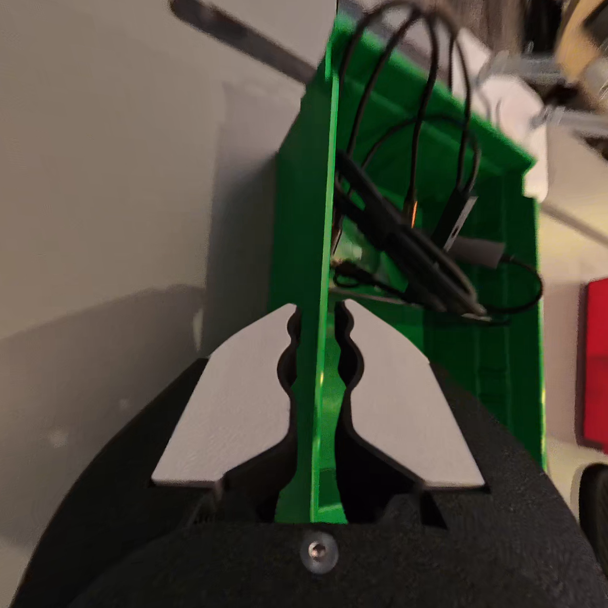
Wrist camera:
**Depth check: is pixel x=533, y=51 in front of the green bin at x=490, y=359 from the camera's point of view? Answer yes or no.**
No

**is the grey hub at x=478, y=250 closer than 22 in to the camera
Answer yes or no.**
Yes

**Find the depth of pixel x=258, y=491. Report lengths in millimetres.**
67 mm

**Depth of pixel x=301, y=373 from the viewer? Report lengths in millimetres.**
161 mm

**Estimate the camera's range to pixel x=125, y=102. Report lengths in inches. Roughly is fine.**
9 in

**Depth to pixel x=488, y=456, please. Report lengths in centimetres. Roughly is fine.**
6 cm

